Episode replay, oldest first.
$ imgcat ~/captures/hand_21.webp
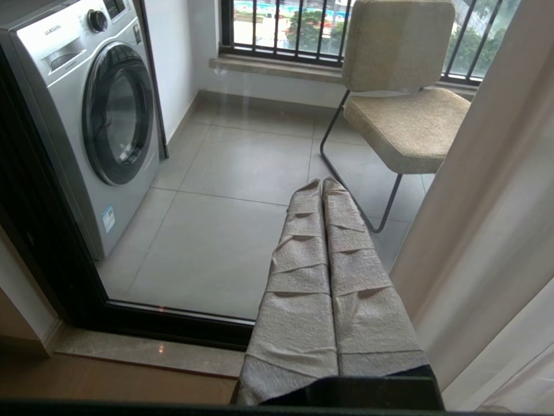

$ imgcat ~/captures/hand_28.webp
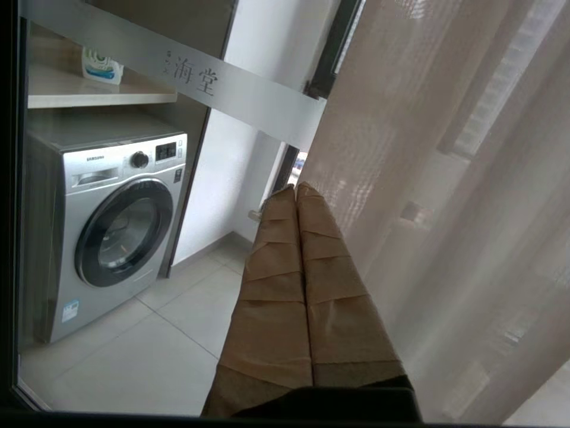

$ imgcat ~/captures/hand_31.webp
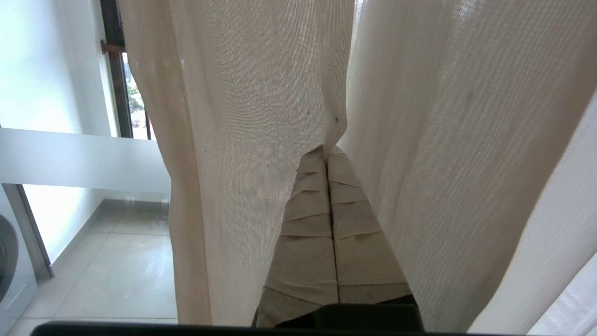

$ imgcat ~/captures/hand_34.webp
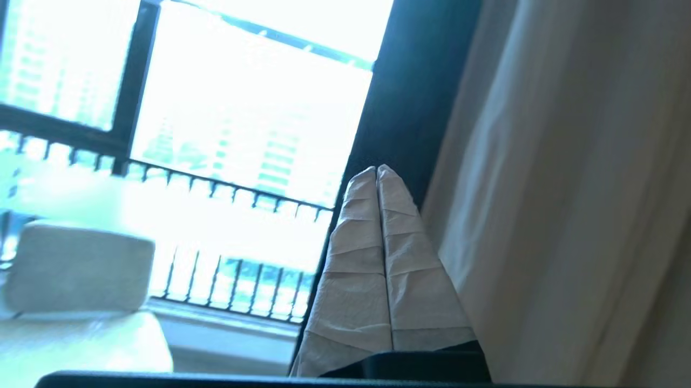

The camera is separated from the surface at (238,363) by 65.6 inches.
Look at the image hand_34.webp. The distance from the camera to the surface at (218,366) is 64.1 inches.
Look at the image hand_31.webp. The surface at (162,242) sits 67.7 inches from the camera.
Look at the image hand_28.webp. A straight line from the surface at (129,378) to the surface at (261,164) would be 45.6 inches long.
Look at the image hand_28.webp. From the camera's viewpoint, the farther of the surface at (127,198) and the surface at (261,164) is the surface at (261,164).
